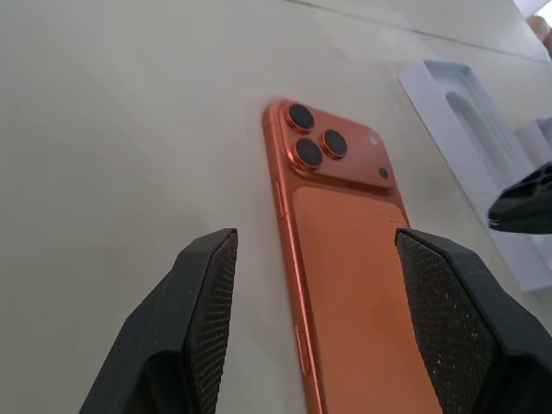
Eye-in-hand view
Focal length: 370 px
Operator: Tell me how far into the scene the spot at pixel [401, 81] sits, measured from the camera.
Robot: 27.5 cm.
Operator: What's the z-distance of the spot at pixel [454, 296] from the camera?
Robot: 6.9 cm.
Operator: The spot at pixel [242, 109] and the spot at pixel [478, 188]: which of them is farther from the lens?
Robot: The spot at pixel [478, 188].
